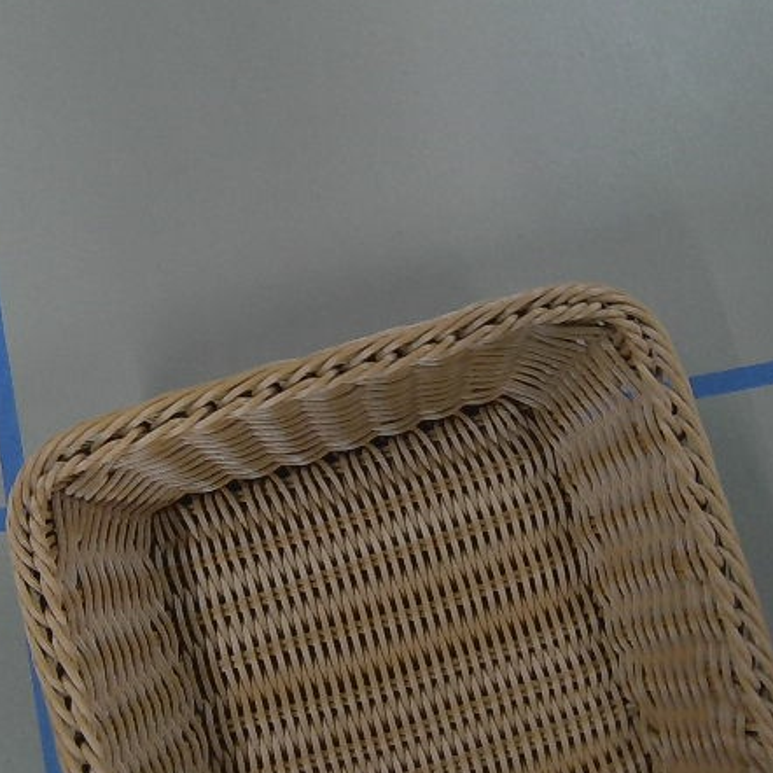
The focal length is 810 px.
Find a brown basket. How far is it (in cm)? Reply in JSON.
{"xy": [418, 569], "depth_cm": 33.9}
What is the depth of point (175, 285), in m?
0.364
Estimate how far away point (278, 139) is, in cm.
37.3
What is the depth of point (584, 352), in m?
0.312
